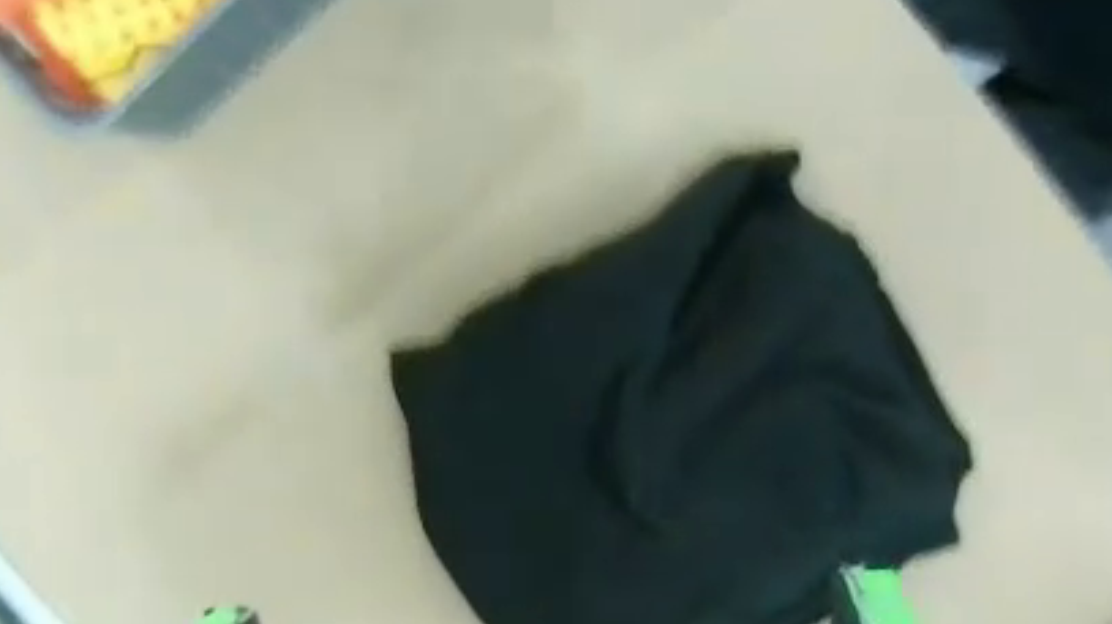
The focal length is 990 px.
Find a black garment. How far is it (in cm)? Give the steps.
Location: (696, 418)
Endpoints: (458, 583), (897, 324)
Size in pixels = √((897 − 458)² + (583 − 324)²) = 510 px
Physical size ≈ 25.3 cm
Distance = focal length × physical size / size in pixels = 990 × 25.3 / 510 = 49.1 cm
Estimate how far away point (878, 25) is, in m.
0.524
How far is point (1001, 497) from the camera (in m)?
0.556
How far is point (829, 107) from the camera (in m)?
0.526
